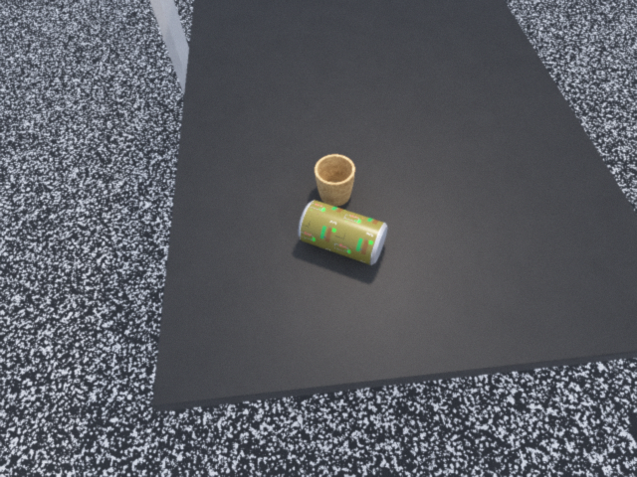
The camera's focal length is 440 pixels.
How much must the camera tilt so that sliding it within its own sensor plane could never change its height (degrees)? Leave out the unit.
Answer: 33
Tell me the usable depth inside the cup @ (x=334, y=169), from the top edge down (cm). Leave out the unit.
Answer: 5
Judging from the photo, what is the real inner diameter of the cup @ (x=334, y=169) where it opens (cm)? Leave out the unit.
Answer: 6
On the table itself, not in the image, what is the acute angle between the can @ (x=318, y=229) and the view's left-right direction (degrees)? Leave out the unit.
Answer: 24
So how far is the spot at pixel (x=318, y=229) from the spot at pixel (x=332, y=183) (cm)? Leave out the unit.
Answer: 8
